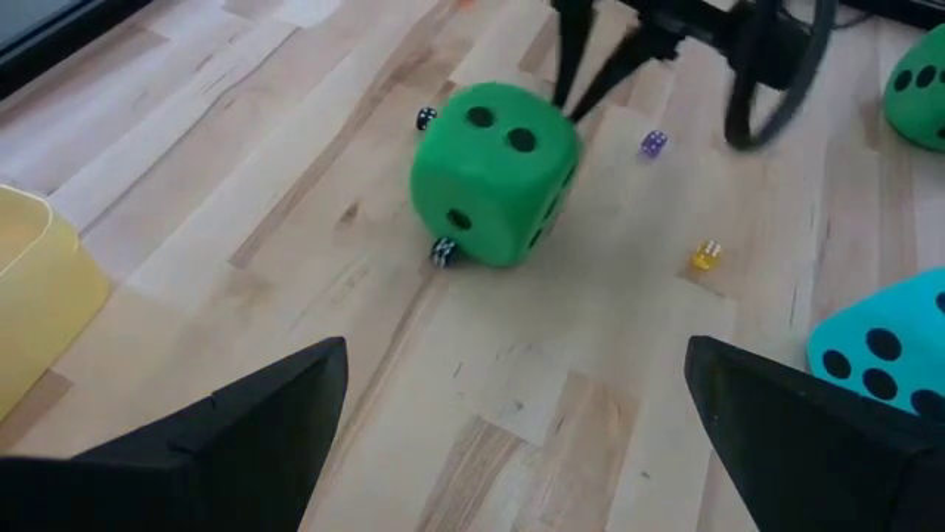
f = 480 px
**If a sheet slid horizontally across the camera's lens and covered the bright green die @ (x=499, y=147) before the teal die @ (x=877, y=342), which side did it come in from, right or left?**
left

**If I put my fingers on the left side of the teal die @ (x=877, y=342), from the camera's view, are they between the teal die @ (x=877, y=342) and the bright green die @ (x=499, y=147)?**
yes

